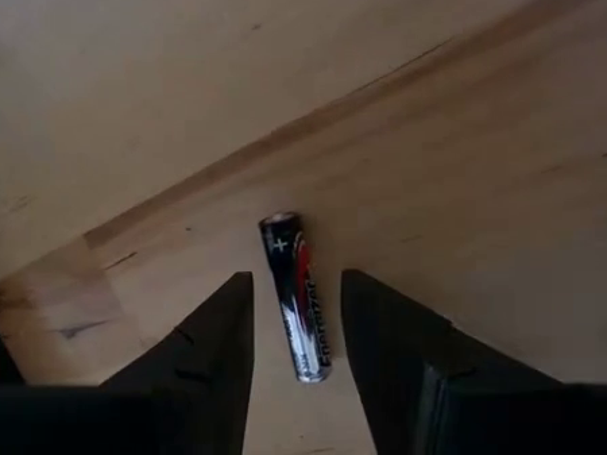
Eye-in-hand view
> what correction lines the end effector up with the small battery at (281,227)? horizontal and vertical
3 millimeters left; 16 millimeters up.
